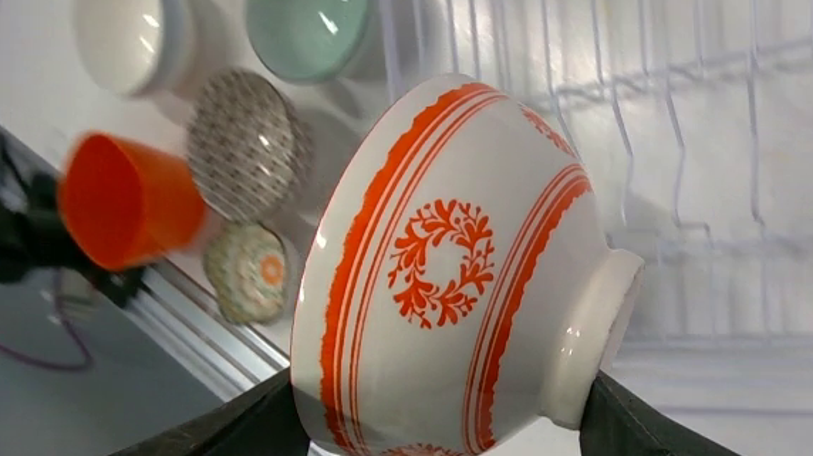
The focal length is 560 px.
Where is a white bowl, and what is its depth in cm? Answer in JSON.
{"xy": [135, 33], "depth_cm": 50.2}
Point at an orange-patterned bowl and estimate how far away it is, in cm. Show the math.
Position in the image: (468, 296)
Endpoints: (320, 223), (601, 364)
Size in the image = sqrt((601 - 320)^2 + (364 - 223)^2) = 314 px
Actual size: about 7.0 cm
Depth = focal length * actual size / size in the image = 560 * 7.0 / 314 = 12.5 cm
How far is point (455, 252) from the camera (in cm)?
11.6
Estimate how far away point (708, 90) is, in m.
0.349
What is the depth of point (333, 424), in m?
0.129
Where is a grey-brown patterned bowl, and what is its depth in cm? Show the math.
Position in the image: (249, 141)
Endpoints: (211, 78), (278, 206)
Size in the image = sqrt((278 - 211)^2 + (206 - 78)^2) = 144 px
Actual size: about 11.9 cm
Depth = focal length * actual size / size in the image = 560 * 11.9 / 144 = 46.3 cm
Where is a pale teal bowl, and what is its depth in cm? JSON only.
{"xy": [306, 16], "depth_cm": 43.7}
